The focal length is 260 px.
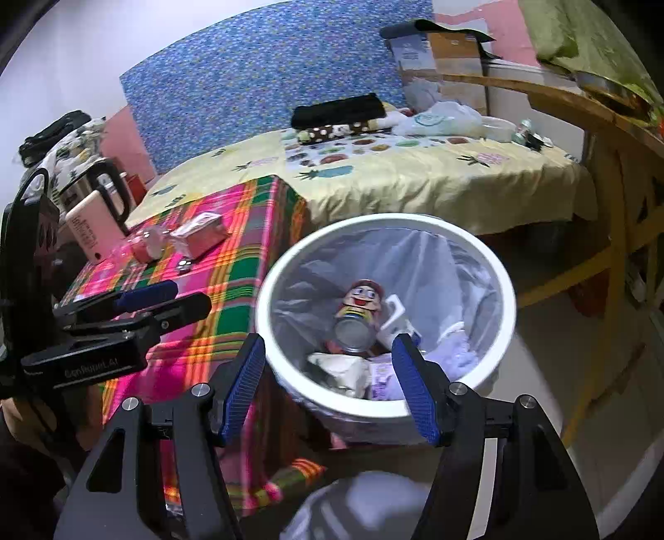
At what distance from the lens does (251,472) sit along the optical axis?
140mm

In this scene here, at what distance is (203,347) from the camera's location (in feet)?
0.709

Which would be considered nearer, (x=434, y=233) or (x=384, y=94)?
(x=434, y=233)

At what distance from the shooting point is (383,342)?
28.7 centimetres

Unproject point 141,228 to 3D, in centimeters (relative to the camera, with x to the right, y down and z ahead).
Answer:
(-44.7, -11.7, 50.5)

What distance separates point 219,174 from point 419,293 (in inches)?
37.08

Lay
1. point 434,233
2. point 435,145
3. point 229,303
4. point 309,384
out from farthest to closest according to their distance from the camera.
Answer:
1. point 435,145
2. point 434,233
3. point 229,303
4. point 309,384

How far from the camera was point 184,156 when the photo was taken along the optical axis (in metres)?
1.286

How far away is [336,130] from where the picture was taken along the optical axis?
0.968 m

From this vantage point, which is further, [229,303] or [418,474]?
[418,474]

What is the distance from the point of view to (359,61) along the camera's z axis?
40.48 inches

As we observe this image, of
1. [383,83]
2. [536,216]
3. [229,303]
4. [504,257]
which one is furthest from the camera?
[383,83]

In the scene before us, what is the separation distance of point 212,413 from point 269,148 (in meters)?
1.222

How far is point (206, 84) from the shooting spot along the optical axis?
1021 mm

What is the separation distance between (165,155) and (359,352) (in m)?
1.651

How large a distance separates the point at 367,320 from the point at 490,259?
0.464 feet

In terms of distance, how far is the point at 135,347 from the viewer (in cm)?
9.5

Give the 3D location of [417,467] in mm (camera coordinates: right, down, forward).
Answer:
(220, 453, 451)

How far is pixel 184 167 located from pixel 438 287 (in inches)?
56.71

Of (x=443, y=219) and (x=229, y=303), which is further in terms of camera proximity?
(x=443, y=219)

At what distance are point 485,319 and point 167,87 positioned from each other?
5.697 ft

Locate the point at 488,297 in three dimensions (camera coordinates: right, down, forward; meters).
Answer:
(0.163, 0.021, 0.216)

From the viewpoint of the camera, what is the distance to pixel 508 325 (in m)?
0.159
